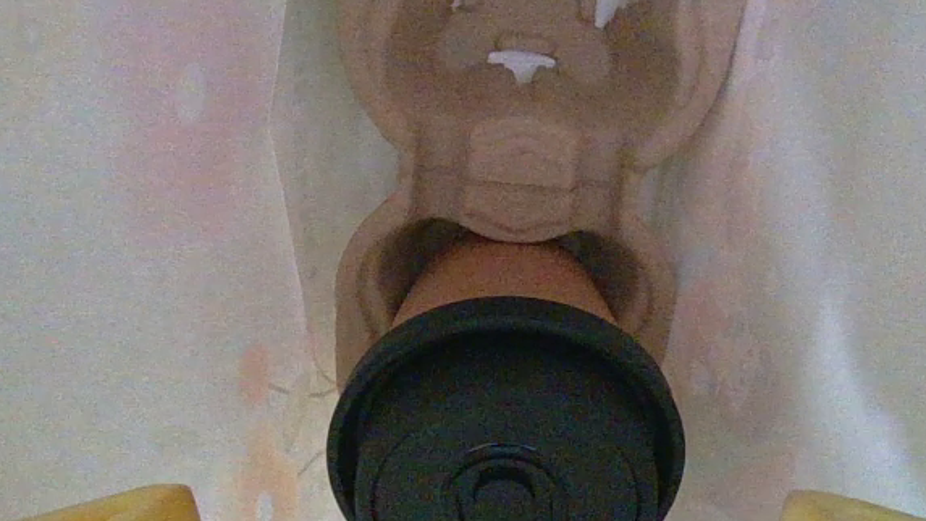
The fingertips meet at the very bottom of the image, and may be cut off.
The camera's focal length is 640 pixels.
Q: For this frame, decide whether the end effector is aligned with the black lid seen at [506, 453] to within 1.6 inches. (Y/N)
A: Y
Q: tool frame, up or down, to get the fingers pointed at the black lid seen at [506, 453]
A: Move the gripper down.
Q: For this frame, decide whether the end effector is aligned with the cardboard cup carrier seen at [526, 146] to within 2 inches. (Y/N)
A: Y
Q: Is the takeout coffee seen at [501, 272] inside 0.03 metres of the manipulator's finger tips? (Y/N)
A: N
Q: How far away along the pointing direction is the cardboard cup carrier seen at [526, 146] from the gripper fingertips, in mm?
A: Something like 113 millimetres.
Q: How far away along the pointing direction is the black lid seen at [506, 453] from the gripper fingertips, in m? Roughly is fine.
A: That'd be 0.04 metres.
